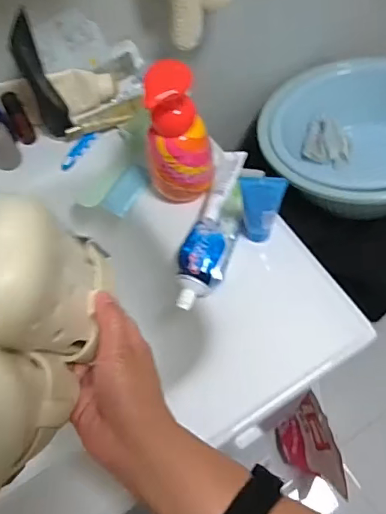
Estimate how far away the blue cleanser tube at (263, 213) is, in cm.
48.7
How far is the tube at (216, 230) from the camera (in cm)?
52.4
